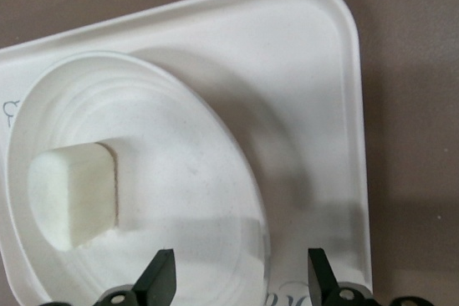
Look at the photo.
The sideways correction needed to align the end effector with the plate at [194, 193] is 31 mm to the left.
The lateral correction needed for the bun at [74, 193] is to the left.
